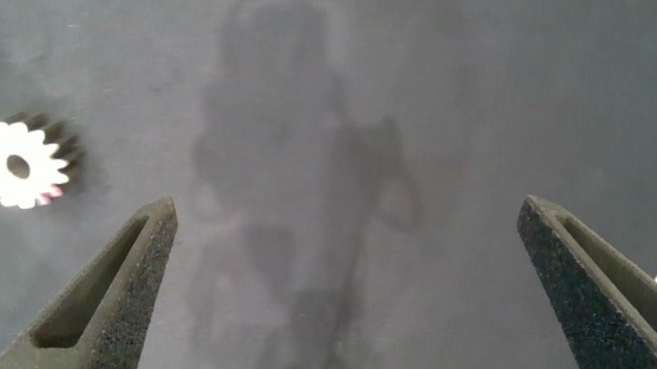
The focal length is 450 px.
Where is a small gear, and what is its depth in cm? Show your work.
Position in the image: (18, 162)
Edge pixels: (15, 204), (21, 116)
Apparent size = sqrt((21 - 15)^2 + (204 - 116)^2) = 88 px
Actual size: about 5.0 cm
Distance = focal length * actual size / apparent size = 450 * 5.0 / 88 = 25.6 cm
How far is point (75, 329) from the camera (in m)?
0.082
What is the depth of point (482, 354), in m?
0.383
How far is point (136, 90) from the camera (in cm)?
26.6
